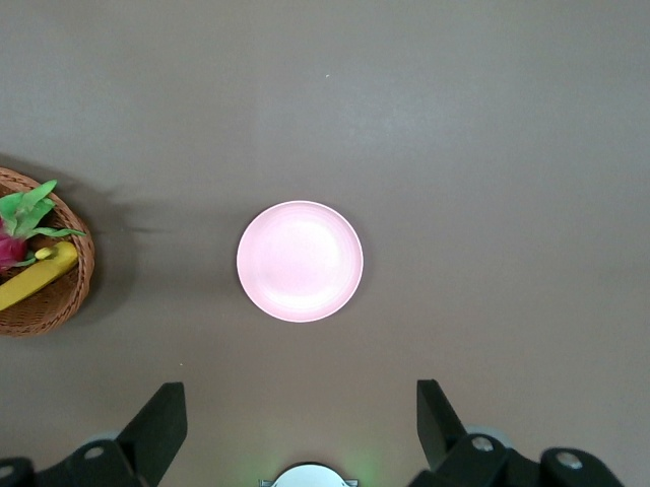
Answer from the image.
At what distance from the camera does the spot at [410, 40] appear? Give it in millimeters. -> Roughly 571 mm.
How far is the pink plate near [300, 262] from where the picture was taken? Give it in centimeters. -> Roughly 62.8 cm.
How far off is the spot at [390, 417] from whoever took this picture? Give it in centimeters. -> Roughly 70.3 cm.
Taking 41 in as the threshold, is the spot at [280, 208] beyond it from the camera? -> No.
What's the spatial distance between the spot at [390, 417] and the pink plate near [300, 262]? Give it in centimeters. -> Roughly 33.2 cm.
